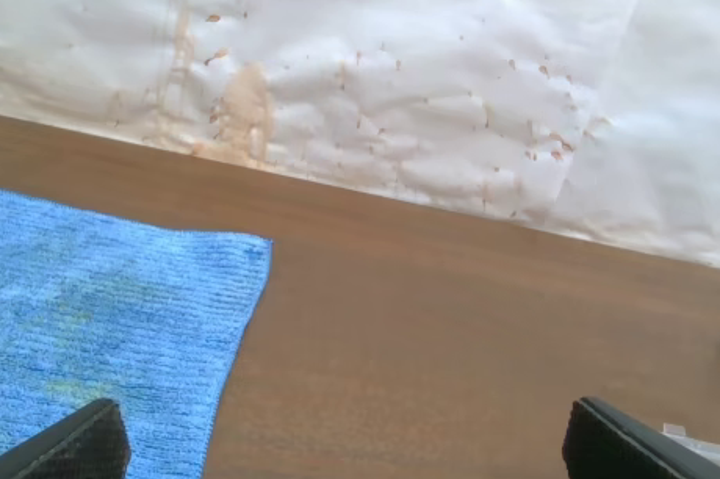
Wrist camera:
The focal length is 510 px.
Prompt: To center the gripper on the blue cloth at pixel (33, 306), go left or right?
Response: left

Prompt: what's the forward distance to the blue cloth from the fingertips along the gripper's pointing direction
Response: 201 mm

